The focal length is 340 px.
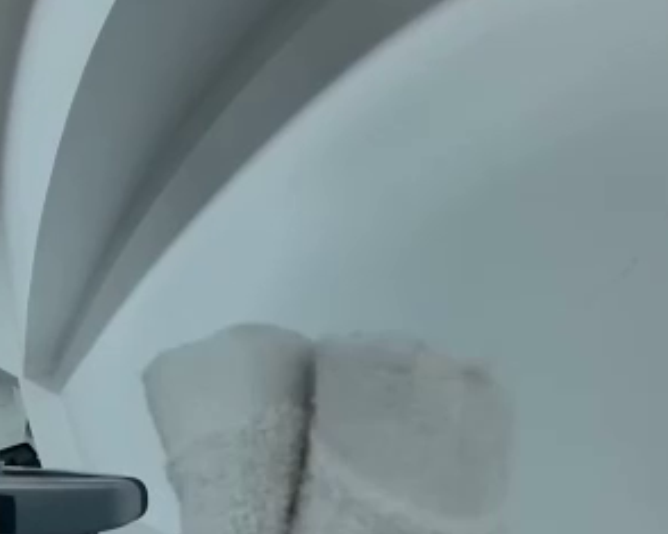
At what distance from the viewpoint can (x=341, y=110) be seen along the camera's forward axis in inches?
12.97

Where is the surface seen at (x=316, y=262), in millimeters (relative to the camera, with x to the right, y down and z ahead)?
(-17, -5, 348)

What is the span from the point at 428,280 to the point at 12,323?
2.179m

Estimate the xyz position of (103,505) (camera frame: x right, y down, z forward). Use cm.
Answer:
(-11.8, 11.5, 12.3)

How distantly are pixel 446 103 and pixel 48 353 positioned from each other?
1.686 metres

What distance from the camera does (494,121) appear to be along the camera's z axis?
25.1 centimetres

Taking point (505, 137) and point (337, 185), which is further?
point (337, 185)

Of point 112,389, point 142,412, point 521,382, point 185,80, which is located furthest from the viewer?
point 112,389

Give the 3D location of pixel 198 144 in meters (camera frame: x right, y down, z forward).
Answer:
(-0.184, -0.178, 0.467)

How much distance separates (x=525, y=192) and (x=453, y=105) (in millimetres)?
89

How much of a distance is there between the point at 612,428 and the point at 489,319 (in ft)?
0.399

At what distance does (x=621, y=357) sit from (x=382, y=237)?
0.206 metres

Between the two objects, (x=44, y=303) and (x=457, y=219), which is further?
(x=44, y=303)

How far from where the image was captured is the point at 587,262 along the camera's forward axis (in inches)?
8.34

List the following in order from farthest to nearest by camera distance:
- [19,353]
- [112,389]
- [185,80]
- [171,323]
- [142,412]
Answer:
[19,353] > [112,389] > [142,412] > [171,323] > [185,80]

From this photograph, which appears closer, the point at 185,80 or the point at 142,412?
the point at 185,80

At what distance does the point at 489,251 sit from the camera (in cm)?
25.3

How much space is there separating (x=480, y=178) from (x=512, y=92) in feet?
0.230

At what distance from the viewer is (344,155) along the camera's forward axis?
32.9 cm

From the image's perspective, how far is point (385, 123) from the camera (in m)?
0.303

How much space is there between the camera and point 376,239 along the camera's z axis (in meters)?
0.310

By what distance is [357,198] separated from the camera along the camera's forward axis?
32.1 cm

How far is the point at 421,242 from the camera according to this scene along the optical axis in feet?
0.934
